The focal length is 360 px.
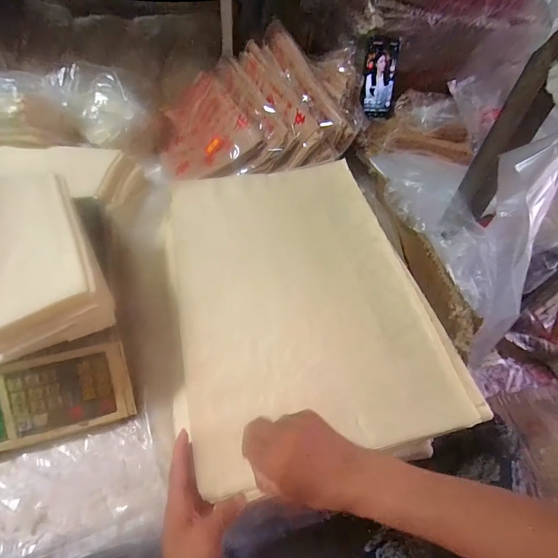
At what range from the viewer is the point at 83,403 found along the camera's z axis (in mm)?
424

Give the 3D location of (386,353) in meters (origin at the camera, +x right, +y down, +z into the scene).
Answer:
(0.144, 0.100, 0.478)

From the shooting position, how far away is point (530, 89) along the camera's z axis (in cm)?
39.1

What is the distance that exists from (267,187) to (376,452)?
1.525ft

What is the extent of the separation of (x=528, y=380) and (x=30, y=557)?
1062 mm

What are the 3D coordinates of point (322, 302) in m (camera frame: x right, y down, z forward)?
(0.061, 0.033, 0.506)

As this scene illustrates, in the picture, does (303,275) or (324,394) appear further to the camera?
(303,275)

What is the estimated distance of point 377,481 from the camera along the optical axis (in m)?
0.30

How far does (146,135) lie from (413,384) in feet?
2.18

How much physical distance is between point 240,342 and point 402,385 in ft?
0.70

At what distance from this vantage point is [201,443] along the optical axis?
1.296 feet

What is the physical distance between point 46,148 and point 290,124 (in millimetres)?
449

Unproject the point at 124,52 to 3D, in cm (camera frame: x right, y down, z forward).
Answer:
(-37.5, -55.1, 87.0)

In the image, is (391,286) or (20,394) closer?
(20,394)

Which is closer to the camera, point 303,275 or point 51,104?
point 303,275

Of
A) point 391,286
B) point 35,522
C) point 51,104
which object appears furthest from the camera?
point 51,104

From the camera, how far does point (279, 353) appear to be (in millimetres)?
460

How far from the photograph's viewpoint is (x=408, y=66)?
2.577ft

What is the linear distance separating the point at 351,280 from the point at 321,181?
0.22m

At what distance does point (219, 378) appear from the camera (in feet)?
1.42

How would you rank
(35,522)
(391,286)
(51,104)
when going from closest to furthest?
(35,522), (391,286), (51,104)

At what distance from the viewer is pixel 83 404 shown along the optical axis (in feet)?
1.39

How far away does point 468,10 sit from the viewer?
2.506 feet
